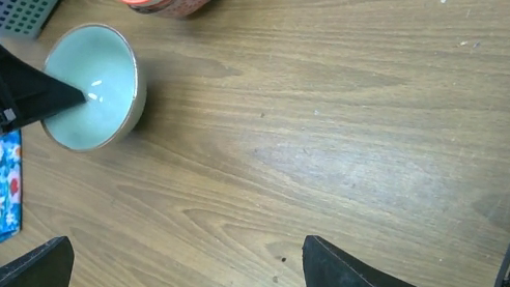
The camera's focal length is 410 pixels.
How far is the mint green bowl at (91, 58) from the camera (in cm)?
40.0
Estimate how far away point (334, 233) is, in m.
0.280
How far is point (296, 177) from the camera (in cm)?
30.3
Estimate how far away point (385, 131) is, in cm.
26.8
